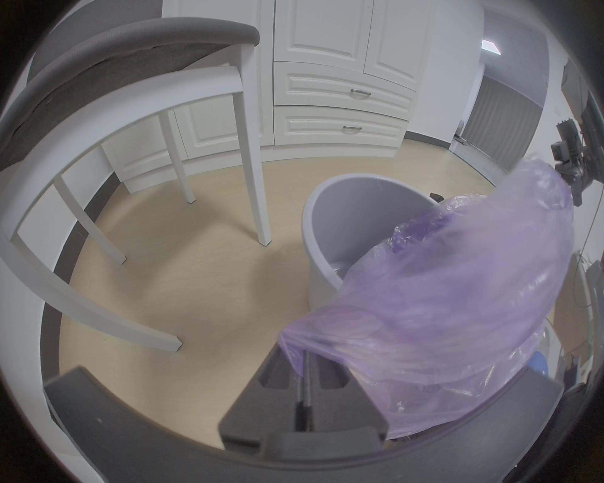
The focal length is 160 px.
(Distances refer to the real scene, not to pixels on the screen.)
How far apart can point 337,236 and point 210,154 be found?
2.294 feet

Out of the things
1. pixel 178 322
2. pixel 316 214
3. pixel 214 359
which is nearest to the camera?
pixel 316 214

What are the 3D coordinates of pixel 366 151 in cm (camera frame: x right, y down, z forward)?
(38.0, -53.4, 84.6)

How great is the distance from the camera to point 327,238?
0.891 ft

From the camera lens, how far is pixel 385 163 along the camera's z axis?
856 mm

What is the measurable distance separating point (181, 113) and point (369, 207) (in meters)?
0.75

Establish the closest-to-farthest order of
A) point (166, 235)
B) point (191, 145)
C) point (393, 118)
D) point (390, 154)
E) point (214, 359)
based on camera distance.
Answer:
point (214, 359) < point (166, 235) < point (191, 145) < point (393, 118) < point (390, 154)

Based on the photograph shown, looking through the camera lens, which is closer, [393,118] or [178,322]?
[178,322]

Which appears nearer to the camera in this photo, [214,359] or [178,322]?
[214,359]

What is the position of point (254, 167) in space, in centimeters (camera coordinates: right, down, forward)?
(-8.1, -13.0, 26.2)

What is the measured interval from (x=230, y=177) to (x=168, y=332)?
61.7 cm

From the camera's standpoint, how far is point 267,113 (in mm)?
561

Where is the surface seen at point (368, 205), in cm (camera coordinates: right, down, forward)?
(11.4, -6.3, 26.4)

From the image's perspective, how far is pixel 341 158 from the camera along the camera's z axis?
827 mm

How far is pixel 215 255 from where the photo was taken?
404 mm

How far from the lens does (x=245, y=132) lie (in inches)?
8.27

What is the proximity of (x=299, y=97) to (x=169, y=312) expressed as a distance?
855 mm

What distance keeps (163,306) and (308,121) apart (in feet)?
2.83

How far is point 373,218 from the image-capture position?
278mm

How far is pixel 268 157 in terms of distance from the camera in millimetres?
740

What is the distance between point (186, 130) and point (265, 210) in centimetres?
56.7

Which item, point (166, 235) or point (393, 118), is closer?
point (166, 235)

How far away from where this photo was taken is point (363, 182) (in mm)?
236
